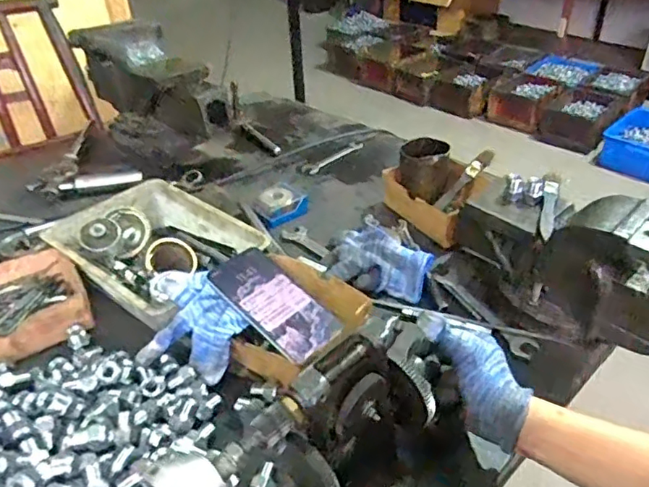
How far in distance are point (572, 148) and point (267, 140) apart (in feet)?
6.176

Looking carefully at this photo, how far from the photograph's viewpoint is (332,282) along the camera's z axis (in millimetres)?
653

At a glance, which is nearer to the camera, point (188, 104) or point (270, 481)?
point (270, 481)

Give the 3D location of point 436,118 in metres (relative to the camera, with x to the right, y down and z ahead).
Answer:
(0.605, -0.674, 2.839)

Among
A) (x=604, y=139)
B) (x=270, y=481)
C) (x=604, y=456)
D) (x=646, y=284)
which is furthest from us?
(x=604, y=139)

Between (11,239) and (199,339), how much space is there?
0.352 metres

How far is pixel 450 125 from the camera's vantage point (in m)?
2.797

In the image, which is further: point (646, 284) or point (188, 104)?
point (188, 104)

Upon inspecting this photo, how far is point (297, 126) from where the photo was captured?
1.167 m

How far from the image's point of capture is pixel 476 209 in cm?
65.9

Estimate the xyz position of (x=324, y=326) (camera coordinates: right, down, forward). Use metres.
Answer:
(0.001, 0.091, 0.604)

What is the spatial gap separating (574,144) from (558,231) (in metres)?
2.110

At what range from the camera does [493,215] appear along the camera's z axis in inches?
25.15

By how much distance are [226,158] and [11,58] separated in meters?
1.141

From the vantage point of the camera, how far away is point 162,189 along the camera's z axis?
81.0cm

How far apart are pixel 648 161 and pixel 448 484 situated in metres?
2.282

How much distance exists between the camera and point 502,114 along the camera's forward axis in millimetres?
2630

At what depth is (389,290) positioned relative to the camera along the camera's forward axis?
2.255 feet

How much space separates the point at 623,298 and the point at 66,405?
568 mm

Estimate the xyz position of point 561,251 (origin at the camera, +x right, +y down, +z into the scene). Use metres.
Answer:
(0.267, 0.009, 0.585)

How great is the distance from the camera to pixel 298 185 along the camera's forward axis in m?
0.944

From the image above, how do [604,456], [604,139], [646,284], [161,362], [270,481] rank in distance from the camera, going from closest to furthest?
1. [604,456]
2. [270,481]
3. [646,284]
4. [161,362]
5. [604,139]
